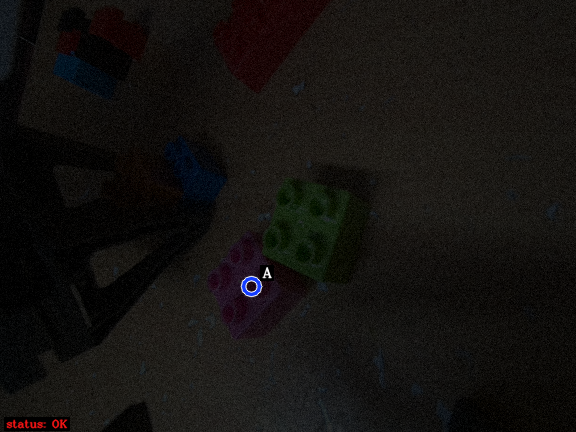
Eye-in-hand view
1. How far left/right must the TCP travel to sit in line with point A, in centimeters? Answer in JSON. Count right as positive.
{"right_cm": -1.6}
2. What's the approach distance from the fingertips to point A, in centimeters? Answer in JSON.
{"value_cm": 4.2}
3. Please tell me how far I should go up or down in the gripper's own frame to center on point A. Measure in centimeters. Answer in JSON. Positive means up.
{"up_cm": 1.6}
